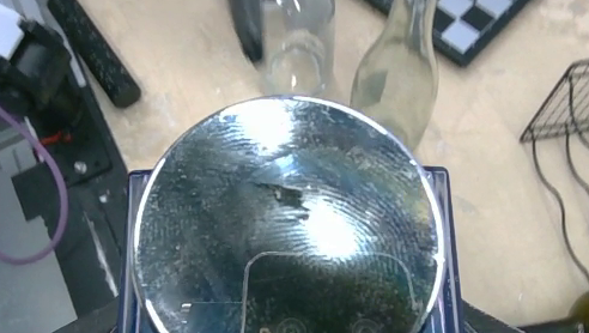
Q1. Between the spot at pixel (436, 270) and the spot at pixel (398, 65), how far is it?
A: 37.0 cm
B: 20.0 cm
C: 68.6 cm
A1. A: 37.0 cm

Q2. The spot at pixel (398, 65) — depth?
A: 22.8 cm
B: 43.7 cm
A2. B: 43.7 cm

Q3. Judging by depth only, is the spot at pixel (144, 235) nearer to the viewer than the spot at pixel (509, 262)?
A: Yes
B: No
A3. A: Yes

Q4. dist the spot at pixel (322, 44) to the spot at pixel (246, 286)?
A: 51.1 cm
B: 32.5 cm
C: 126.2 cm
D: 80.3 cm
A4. A: 51.1 cm

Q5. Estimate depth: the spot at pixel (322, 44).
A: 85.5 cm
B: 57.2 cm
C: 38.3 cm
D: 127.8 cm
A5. B: 57.2 cm

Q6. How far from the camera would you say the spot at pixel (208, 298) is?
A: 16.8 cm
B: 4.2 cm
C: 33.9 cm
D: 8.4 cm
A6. D: 8.4 cm

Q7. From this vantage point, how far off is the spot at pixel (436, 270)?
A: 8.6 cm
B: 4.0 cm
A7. A: 8.6 cm

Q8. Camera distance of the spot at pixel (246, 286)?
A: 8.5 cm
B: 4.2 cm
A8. A: 8.5 cm

